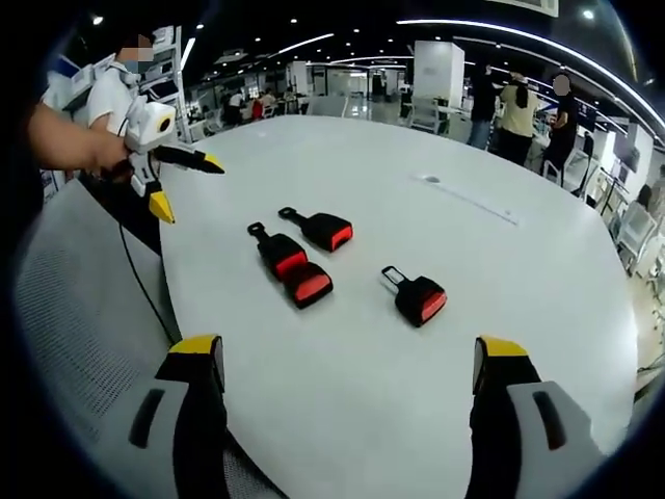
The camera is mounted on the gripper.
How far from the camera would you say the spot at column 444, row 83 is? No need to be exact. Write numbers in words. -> Two thousand nine hundred fifty-two millimetres
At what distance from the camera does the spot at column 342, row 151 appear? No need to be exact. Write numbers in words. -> Seven hundred fifty-six millimetres
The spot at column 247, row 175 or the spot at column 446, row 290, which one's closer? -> The spot at column 446, row 290
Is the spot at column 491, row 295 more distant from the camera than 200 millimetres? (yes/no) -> Yes
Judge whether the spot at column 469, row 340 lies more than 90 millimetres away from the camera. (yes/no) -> Yes
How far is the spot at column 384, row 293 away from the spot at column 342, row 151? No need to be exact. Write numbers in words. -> Six hundred thirty-five millimetres
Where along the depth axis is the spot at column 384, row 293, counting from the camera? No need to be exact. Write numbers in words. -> Two hundred eighty-one millimetres
